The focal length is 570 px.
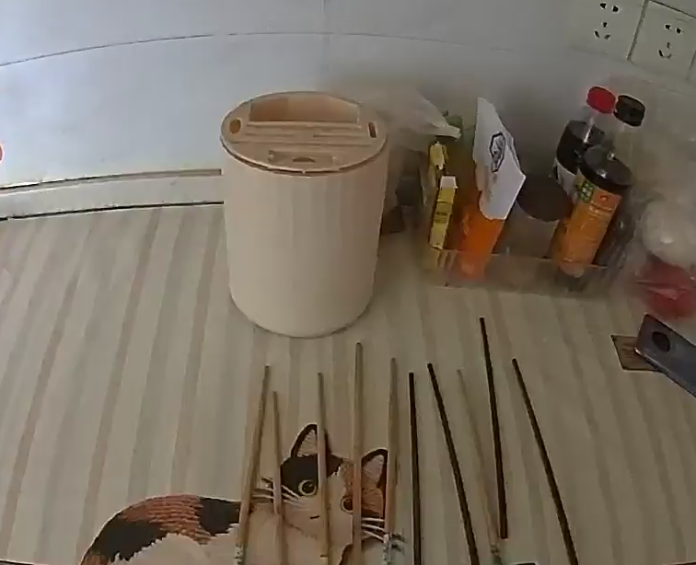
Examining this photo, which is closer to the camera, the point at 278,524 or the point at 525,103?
the point at 278,524

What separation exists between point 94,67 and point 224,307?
30.4cm

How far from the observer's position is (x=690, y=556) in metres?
0.409

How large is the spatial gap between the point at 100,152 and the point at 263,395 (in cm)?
35.8

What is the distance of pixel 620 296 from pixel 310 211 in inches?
15.27

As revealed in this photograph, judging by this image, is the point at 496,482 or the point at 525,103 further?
the point at 525,103

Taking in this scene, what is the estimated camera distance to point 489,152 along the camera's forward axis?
57.1 cm

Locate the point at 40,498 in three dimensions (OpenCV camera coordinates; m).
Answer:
(-0.258, 0.172, 0.393)

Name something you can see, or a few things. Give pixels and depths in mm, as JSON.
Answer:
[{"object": "cream cylindrical utensil holder", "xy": [303, 211], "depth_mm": 461}]

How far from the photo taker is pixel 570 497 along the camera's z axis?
0.446 metres

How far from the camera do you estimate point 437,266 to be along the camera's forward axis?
0.592m

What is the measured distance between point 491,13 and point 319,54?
185mm

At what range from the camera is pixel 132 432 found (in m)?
0.449

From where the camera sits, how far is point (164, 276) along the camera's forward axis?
579 mm

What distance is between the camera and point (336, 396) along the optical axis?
1.638ft

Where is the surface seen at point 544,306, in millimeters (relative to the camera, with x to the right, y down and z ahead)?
(221, 20, 607)

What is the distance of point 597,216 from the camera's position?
0.566 meters
